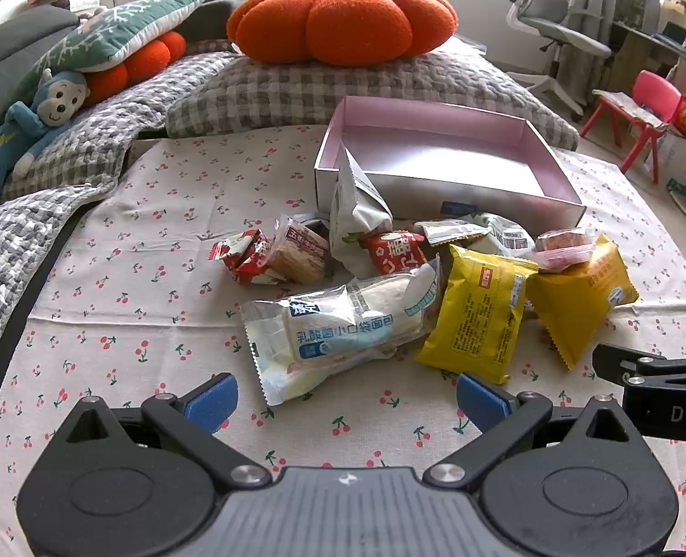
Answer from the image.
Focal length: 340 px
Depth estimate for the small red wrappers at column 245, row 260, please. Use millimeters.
230 millimeters
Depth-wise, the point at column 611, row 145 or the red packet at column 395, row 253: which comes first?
The red packet at column 395, row 253
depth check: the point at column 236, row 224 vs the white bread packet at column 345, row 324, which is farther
The point at column 236, row 224
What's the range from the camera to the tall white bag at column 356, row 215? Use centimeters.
20.1 centimeters
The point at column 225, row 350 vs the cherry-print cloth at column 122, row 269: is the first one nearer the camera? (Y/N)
Y
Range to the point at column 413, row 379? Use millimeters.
202 millimeters
